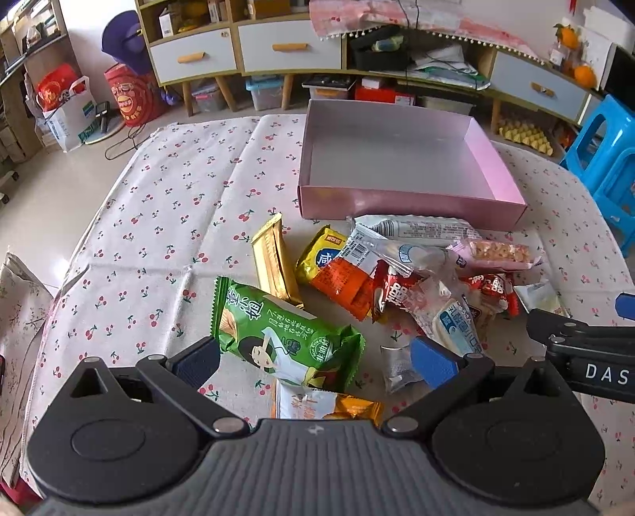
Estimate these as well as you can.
Input: Find the depth of the spot at pixel (170, 280). (Unit: inches)
Output: Around 10.7 in.
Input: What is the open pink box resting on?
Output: It rests on a table covered with a white cloth with a small red floral pattern.
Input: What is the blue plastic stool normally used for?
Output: Sitting on
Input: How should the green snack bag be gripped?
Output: Gently, without crushing the contents
Input: Depth of the spot at pixel (184, 287) from the viewer, in inches?
Output: Around 10.5 in.
Input: Estimate how far from the lens the green packet seen at (286, 337) is. (Unit: inches)
Output: Around 7.3 in.
